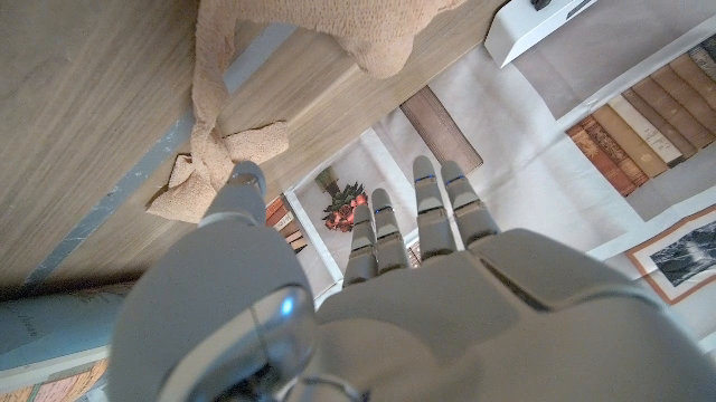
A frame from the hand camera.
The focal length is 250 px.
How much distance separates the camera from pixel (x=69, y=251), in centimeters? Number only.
26.4

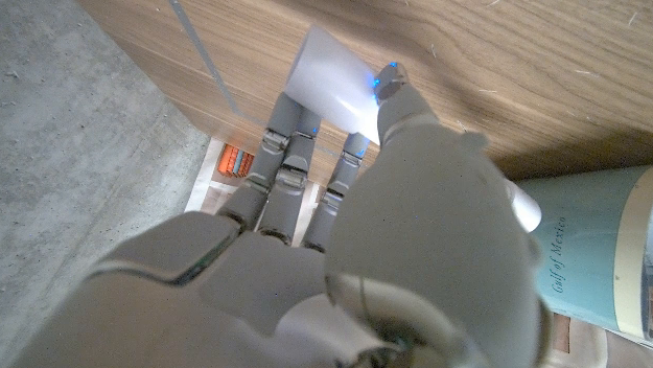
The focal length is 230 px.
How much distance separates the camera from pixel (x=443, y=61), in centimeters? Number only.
20.4

